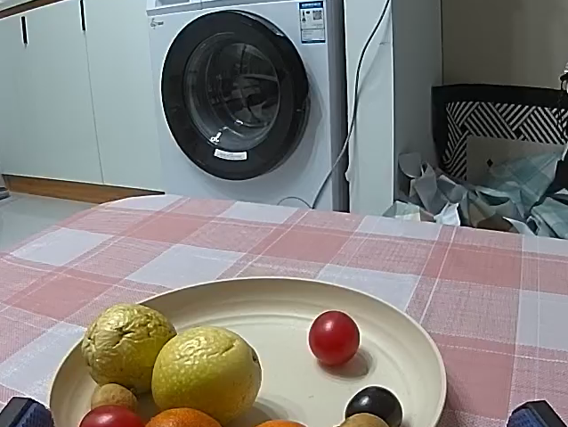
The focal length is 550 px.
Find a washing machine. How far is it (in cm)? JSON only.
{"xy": [247, 35], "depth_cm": 135.5}
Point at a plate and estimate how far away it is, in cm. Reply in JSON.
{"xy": [271, 313], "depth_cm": 34.5}
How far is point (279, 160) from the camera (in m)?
1.44
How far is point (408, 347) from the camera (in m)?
0.29
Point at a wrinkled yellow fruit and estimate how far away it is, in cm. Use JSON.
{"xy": [207, 369], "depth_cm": 23.3}
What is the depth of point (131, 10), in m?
1.66
